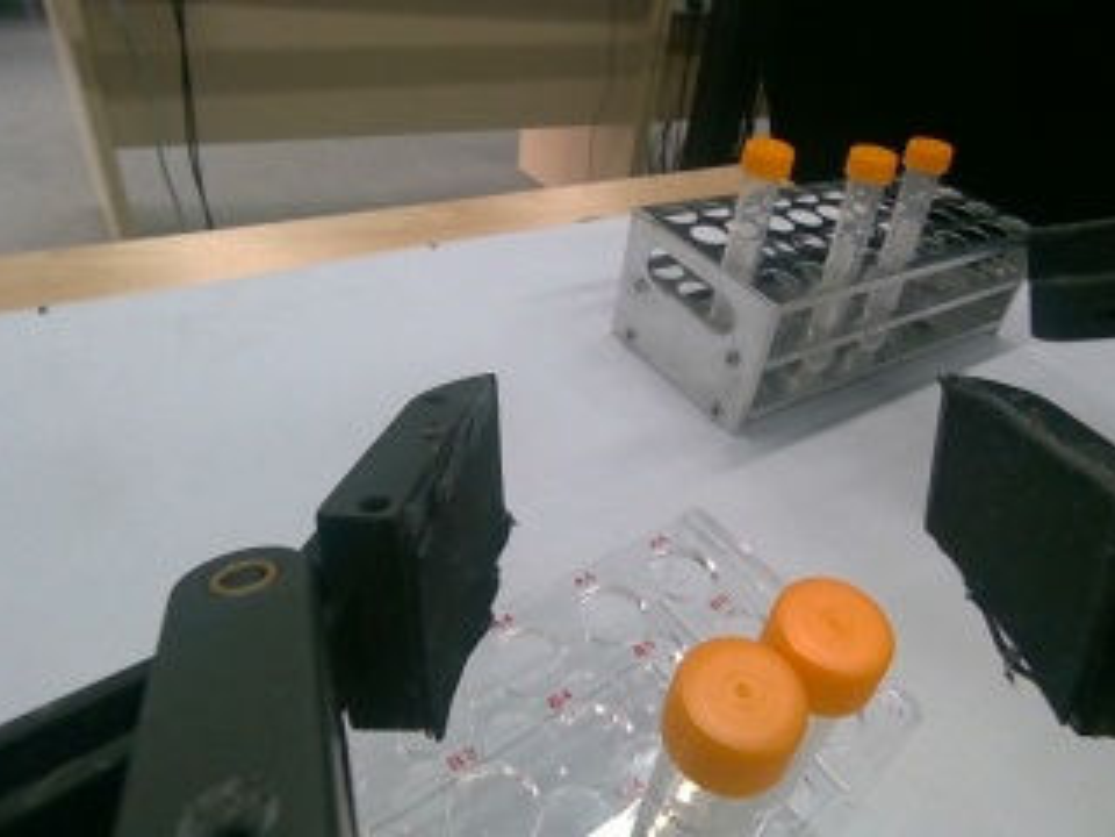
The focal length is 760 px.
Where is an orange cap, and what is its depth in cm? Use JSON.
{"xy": [736, 713], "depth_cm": 10.9}
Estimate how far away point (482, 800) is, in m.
0.147
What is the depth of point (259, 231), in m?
0.483
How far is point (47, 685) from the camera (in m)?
0.217
